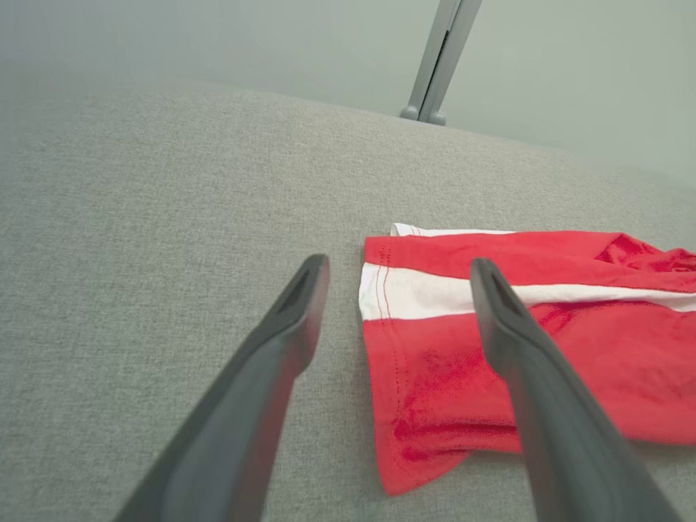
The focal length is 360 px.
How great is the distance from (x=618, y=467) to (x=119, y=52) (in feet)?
2.873

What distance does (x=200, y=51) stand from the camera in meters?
0.669

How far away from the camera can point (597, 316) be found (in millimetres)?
203

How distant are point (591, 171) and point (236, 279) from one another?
18.54 inches

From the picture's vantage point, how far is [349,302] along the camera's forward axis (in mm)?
221

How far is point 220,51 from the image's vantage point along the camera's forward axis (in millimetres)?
671

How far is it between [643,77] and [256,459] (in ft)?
3.419

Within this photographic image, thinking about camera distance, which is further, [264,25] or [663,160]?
[663,160]

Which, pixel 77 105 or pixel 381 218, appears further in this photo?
pixel 77 105

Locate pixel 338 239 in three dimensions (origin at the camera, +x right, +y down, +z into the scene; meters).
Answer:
(-0.006, -0.015, 0.251)

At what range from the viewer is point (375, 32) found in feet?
2.136

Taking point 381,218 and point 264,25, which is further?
point 264,25

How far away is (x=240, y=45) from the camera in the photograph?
664mm

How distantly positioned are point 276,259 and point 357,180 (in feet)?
0.359

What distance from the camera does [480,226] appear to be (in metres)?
0.291

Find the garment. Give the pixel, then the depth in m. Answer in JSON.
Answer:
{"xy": [651, 362], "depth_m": 0.181}

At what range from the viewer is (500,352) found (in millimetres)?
78

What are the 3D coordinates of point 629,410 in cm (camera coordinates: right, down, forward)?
(14.4, 7.8, 16.4)
